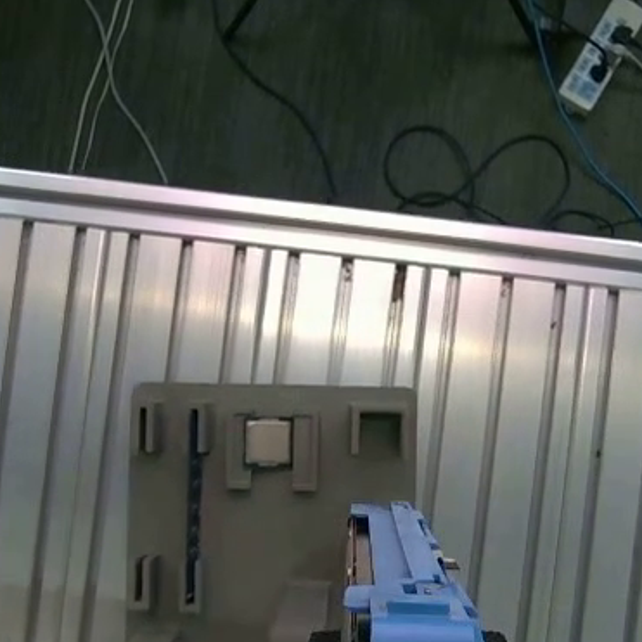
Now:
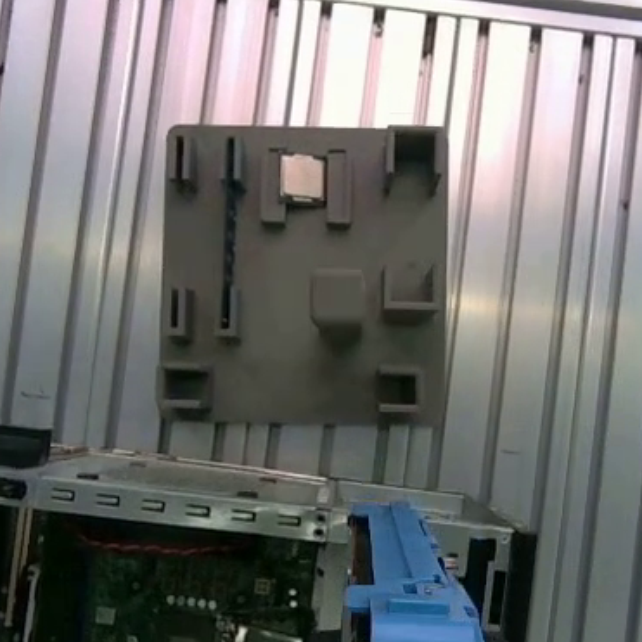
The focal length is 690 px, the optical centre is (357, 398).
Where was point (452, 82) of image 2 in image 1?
[422, 330]
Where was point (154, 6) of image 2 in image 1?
[119, 254]
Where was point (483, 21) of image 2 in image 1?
[453, 270]
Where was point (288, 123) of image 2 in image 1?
[254, 376]
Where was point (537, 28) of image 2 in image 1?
[508, 276]
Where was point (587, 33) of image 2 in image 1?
[559, 282]
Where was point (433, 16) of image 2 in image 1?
[402, 265]
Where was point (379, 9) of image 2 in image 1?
[347, 258]
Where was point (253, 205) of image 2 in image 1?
[219, 470]
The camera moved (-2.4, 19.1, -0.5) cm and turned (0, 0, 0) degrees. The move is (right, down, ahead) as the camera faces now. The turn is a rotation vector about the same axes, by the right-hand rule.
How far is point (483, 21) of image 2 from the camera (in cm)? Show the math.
In image 1: (453, 270)
Lens distortion: small
Corrected for the turn = (453, 270) rotated by (0, 0, 0) degrees = (453, 270)
Disparity in y = 270 - 21 = 249 px
Pixels from centre = 270 - 398 = -128 px
Depth = (focal length * move down - pixels from centre * move ahead) / disparity = (690 * 19.1 - (-128) * (-0.5)) / 249 = (13179 - 64) / 249 = 13115 / 249 = 52.7 cm
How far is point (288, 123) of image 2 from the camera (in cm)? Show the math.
In image 1: (254, 376)
Lens distortion: small
Corrected for the turn = (254, 376) rotated by (0, 0, 0) degrees = (254, 376)
Disparity in y = 376 - 123 = 253 px
Pixels from centre = 376 - 398 = -22 px
Depth = (focal length * move down - pixels from centre * move ahead) / disparity = (690 * 19.1 - (-22) * (-0.5)) / 253 = (13179 - 11) / 253 = 13168 / 253 = 52.0 cm
